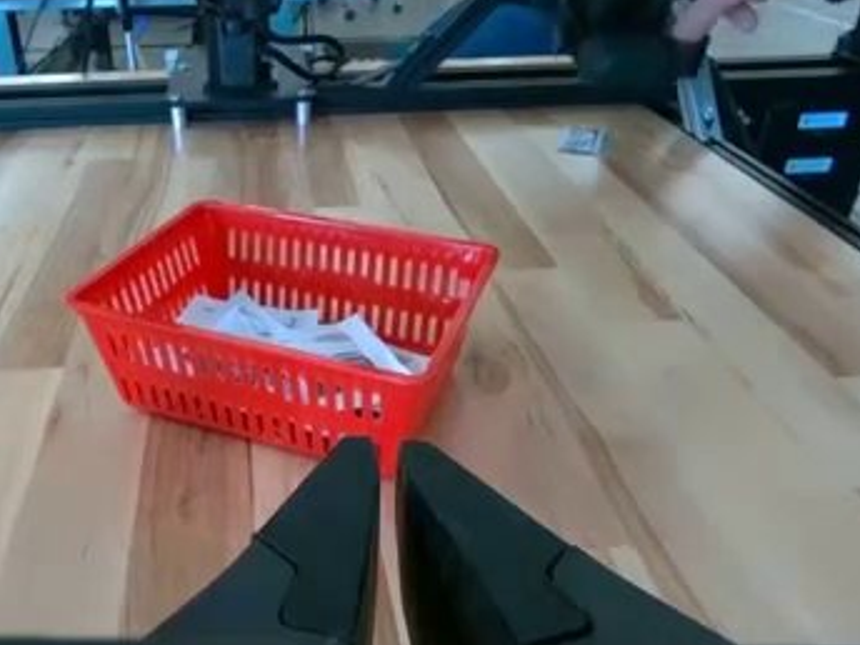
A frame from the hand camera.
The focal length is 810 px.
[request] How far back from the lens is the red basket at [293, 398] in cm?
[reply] Roughly 30.1 cm
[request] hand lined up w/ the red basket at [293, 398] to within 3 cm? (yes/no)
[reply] No
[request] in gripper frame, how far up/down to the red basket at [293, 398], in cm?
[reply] 6.7 cm down
